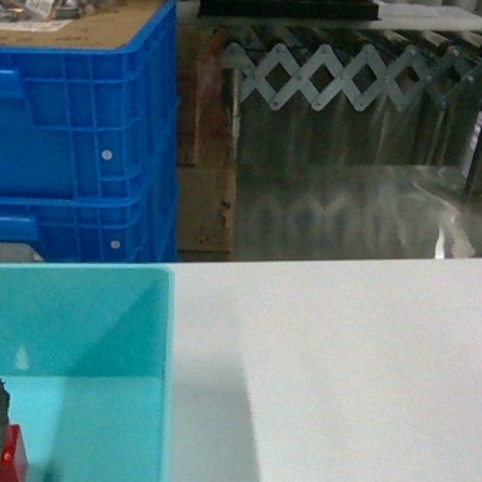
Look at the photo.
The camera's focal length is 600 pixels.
Question: Does the red block sit on the left-hand side of the gripper in this picture?
Answer: yep

Question: Along the approach direction, how far is the red block past the fingertips (cm)?
Answer: around 16.7 cm

